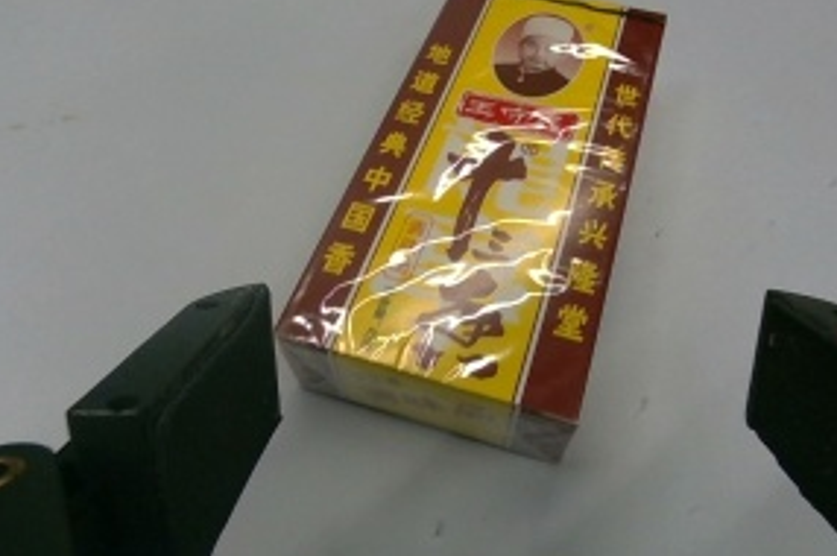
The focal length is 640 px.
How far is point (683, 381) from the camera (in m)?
0.140
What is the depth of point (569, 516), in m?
0.125
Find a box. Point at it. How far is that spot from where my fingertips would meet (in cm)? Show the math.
Where the fingertips would meet: at (505, 329), depth ≈ 11.4 cm
Box: at (440, 323), depth ≈ 12.0 cm
Forward = object depth - fingertip depth = 12.0 - 11.4 = 0.6 cm
Right of the fingertips ≈ -1.2 cm
Down from the fingertips ≈ -0.1 cm
Total distance = √(forward² + right² + down²) = √(0.6² + (-1.2)² + (-0.1)²) = 1.3 cm
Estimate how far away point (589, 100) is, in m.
0.152
